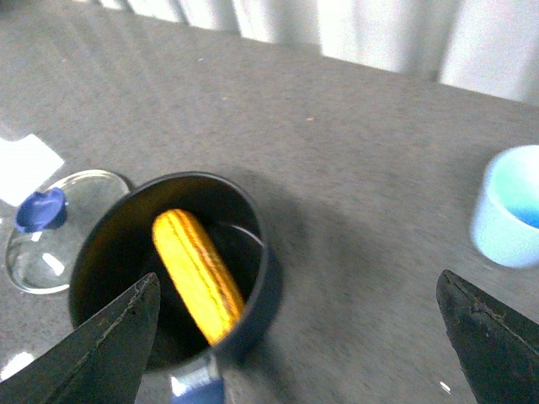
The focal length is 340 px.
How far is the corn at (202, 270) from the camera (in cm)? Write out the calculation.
True size ≈ 4.7 cm
Opposite edges: (174, 286), (221, 260)
Size in pixels = sqrt((221 - 174)^2 + (286 - 260)^2) = 54 px
Depth = focal length * true size / size in pixels = 340 * 4.7 / 54 = 29.6 cm
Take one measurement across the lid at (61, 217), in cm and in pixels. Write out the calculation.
True size ≈ 16.8 cm
Opposite edges: (18, 286), (92, 170)
Size in pixels = sqrt((92 - 18)^2 + (286 - 170)^2) = 138 px
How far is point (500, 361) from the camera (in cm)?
7.7
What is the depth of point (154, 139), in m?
0.478
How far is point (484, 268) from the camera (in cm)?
29.0
